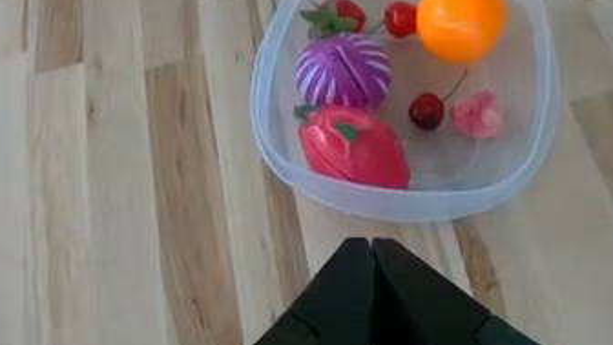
In this image, the depth of the spot at pixel 480,28 is roughly 34.9 centimetres.
The estimated depth of the spot at pixel 115,283 from the camera is 36.0 centimetres.
The spot at pixel 104,103 sits 41.2 centimetres from the camera.
Measured from the camera, the spot at pixel 519,52 is 38.3 centimetres away.
In this image, the depth of the spot at pixel 30,201 is roughly 39.0 centimetres.
distance from the spot at pixel 519,52 to the spot at pixel 104,103 is roughly 28.2 centimetres
